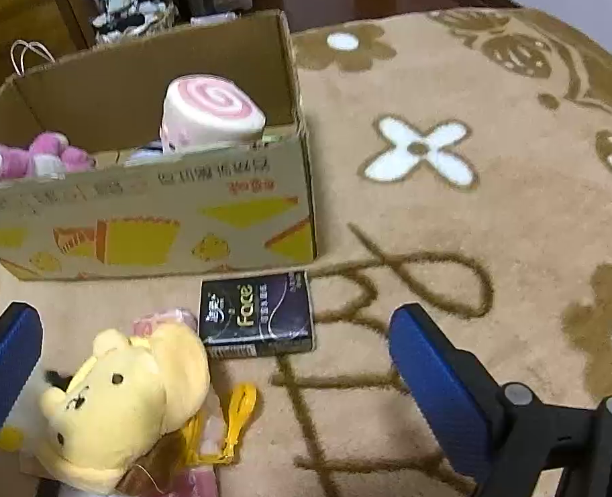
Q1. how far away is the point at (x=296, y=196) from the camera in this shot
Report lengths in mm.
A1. 218

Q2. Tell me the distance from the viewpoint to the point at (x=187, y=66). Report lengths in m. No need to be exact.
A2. 0.28

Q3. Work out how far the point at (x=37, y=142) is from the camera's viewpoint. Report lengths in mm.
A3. 267

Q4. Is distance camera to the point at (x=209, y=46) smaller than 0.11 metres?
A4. no

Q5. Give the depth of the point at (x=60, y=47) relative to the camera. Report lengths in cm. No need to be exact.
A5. 114

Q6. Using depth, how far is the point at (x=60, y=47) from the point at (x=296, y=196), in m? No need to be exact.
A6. 1.41

